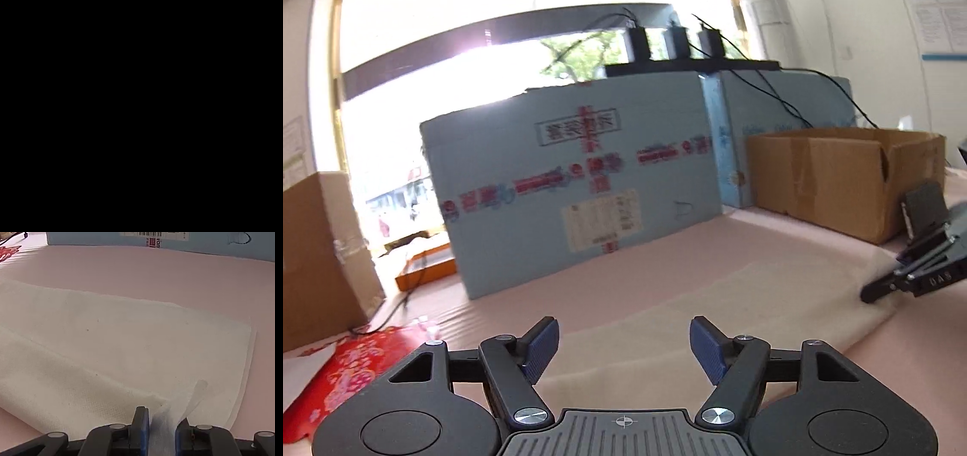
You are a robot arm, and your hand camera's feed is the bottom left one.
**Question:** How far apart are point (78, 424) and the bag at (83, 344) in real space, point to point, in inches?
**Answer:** About 4.2 inches.

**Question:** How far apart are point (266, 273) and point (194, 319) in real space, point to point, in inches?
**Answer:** About 7.0 inches.

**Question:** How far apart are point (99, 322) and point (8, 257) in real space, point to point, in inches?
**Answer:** About 14.6 inches.

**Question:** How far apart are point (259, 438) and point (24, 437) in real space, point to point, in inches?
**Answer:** About 5.6 inches.

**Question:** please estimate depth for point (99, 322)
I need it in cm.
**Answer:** Looks like 28.1 centimetres.

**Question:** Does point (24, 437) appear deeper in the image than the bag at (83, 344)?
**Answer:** no

